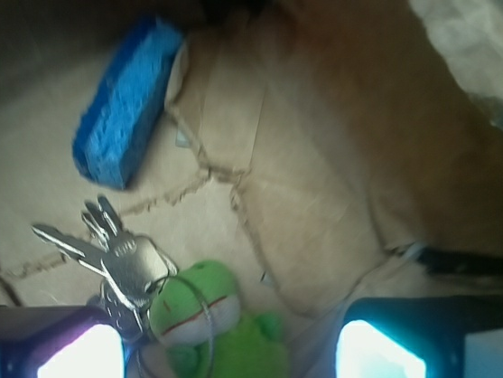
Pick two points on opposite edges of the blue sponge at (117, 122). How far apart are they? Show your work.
True size ~ 7.5 cm
Edge pixels: (93, 182), (161, 18)
Size in the image = sqrt((161 - 93)**2 + (182 - 18)**2) = 178 px
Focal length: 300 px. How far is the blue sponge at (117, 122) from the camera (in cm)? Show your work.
Depth = focal length * true size / size in the image = 300 * 7.5 / 178 = 12.6 cm
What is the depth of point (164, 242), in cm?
13.6
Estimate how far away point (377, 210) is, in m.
0.140
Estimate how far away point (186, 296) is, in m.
0.106
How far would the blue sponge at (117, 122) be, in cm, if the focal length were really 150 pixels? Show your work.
Depth = focal length * true size / size in the image = 150 * 7.5 / 178 = 6.3 cm
